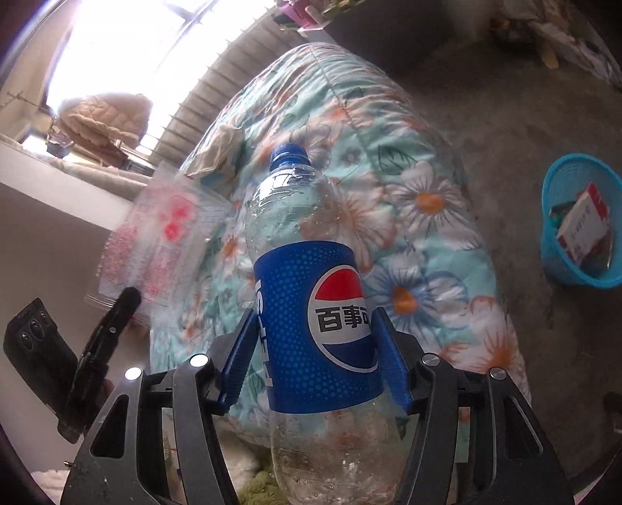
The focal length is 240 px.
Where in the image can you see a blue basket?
[567,264]

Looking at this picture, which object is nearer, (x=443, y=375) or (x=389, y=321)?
(x=443, y=375)

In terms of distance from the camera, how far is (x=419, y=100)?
70.7 centimetres

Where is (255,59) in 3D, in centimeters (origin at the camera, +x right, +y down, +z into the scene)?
(-54.8, -173.8, 153.8)

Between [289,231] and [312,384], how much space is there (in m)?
0.072

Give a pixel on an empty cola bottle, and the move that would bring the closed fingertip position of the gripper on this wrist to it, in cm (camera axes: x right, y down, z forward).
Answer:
(311, 295), offset (-0.3, -2.0, -2.7)

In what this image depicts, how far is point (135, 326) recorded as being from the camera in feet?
3.852

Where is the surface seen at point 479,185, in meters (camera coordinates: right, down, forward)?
(0.433, -0.189, 0.517)

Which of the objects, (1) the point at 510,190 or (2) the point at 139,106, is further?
(2) the point at 139,106

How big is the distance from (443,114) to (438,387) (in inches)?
34.11

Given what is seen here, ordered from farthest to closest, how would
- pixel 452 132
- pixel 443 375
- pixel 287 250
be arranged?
pixel 452 132 > pixel 287 250 > pixel 443 375

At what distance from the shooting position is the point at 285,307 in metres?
0.102

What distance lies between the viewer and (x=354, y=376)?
91mm

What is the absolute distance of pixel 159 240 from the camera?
0.182 m

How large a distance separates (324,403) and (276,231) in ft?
0.276

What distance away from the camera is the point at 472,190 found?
529 mm

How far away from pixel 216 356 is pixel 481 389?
0.329 ft

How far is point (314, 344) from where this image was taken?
0.094 m

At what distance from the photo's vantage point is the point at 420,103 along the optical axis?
2.294 feet
